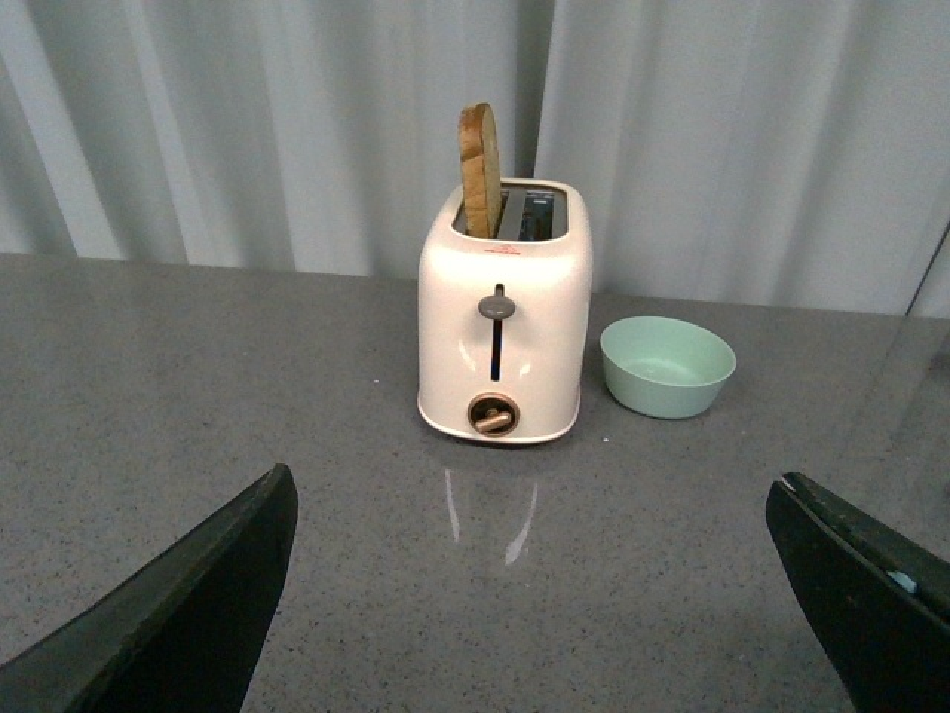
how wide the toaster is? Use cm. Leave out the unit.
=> 12.0
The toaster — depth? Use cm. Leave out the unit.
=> 39.0
